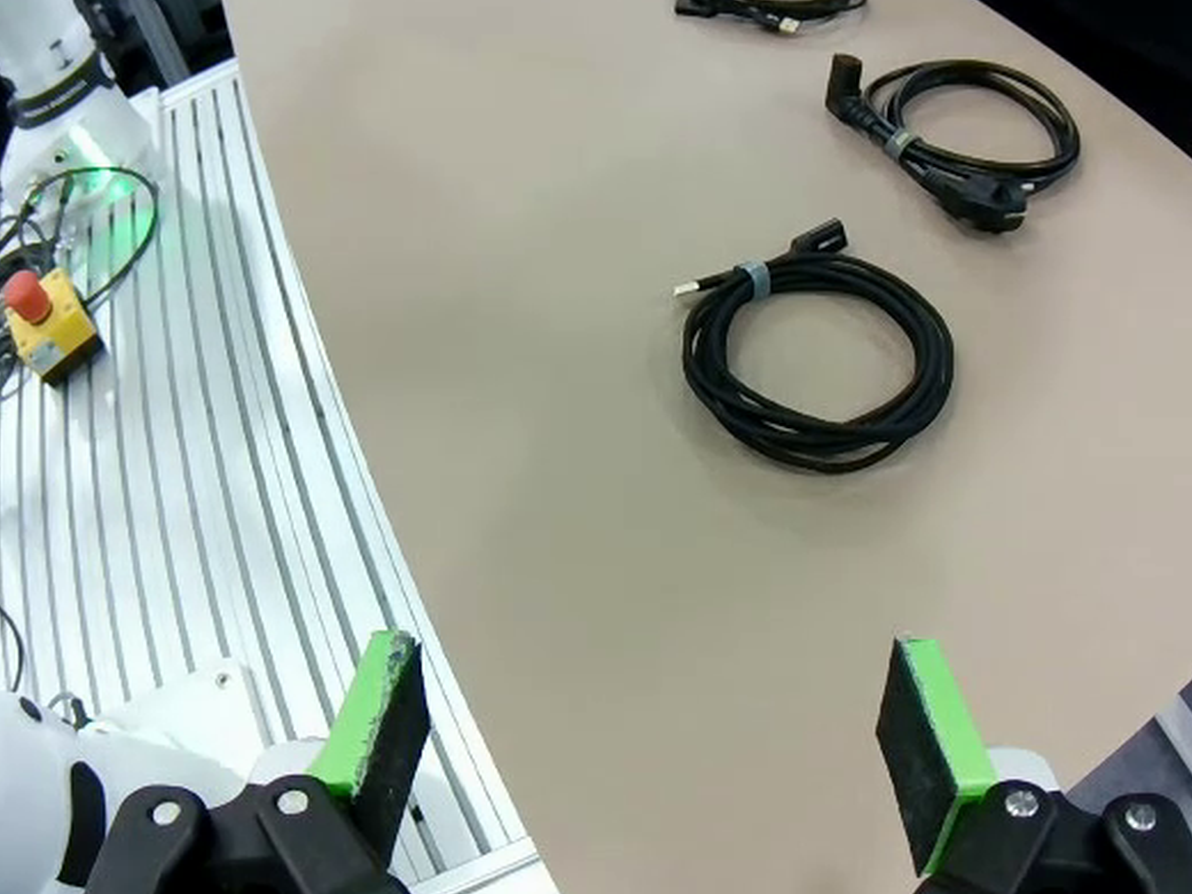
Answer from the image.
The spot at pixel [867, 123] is 1.6 centimetres above the table.
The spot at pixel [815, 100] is 0.0 centimetres above the table.
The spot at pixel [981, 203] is 2.8 centimetres above the table.
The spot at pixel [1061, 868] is 24.0 centimetres above the table.
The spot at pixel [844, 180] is 0.0 centimetres above the table.
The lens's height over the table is 34.2 centimetres.
